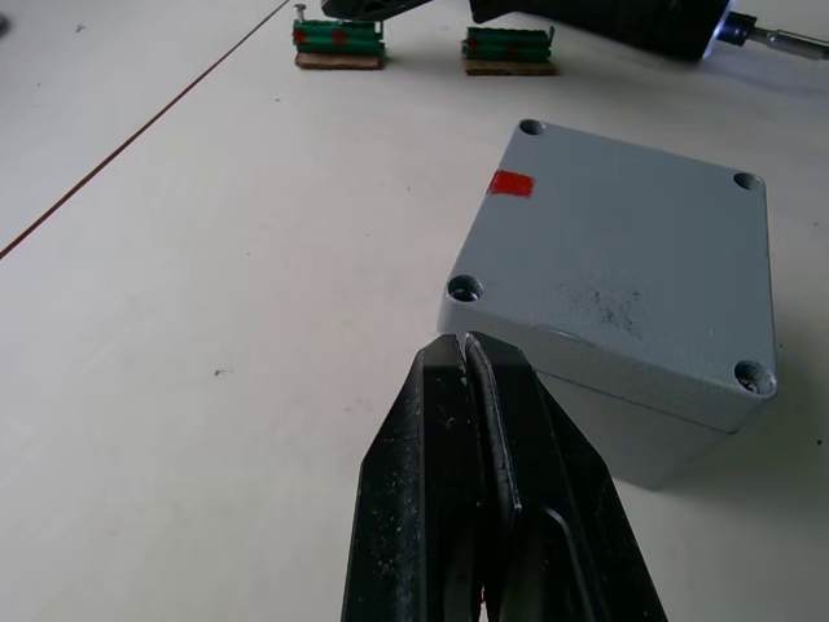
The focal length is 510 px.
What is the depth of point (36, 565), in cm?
12.8
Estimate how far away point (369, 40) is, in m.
0.27
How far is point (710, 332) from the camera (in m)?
0.11
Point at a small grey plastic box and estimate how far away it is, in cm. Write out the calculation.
Location: (626, 277)
Edges: (453, 269), (774, 348)
Apparent size = √((774 − 453)² + (348 − 269)²) = 331 px
Physical size ≈ 7.0 cm
Depth = focal length × physical size / apparent size = 510 × 7.0 / 331 = 10.8 cm
